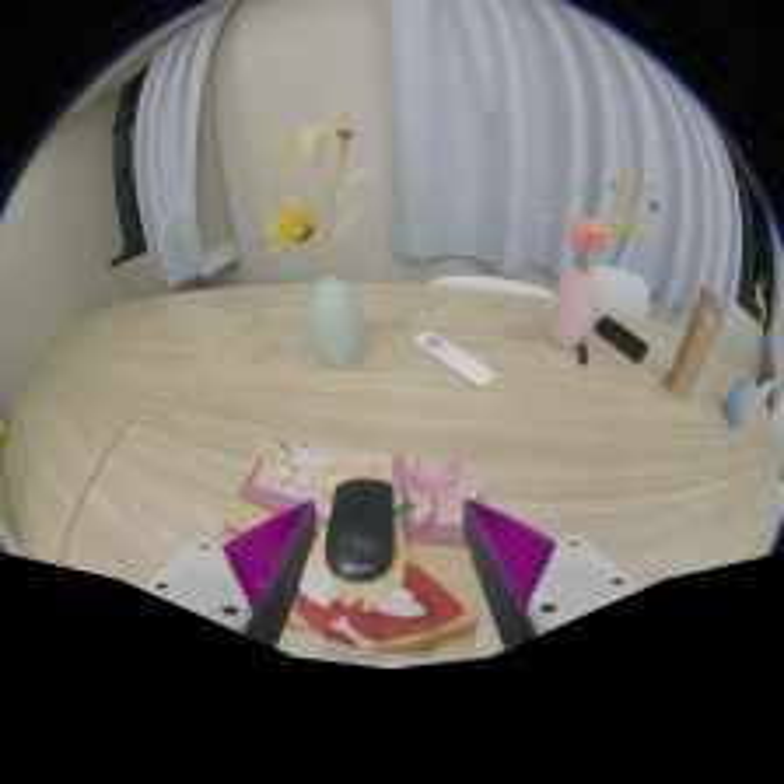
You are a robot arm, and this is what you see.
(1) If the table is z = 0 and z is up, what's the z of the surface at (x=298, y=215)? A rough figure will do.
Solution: ~226 mm.
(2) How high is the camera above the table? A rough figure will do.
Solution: ~278 mm.
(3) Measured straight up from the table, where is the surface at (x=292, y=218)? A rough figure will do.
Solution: ~224 mm.
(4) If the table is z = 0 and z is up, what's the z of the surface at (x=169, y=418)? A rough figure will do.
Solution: ~0 mm.
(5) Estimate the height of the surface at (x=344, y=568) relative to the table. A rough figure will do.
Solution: ~33 mm.
